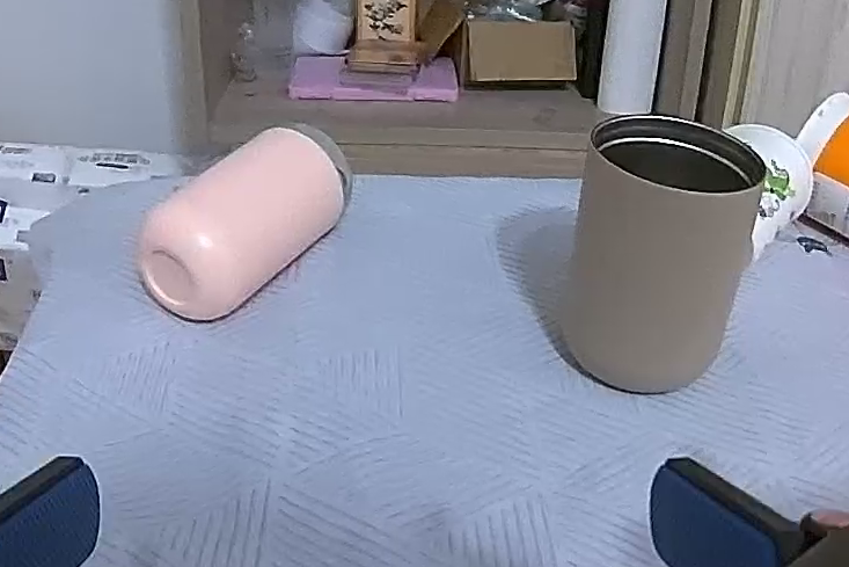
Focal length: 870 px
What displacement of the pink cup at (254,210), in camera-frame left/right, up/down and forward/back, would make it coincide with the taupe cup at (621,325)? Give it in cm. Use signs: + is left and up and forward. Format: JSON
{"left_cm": -15.8, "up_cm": -5.0, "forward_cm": -5.3}
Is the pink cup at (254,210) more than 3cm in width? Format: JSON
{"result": true}
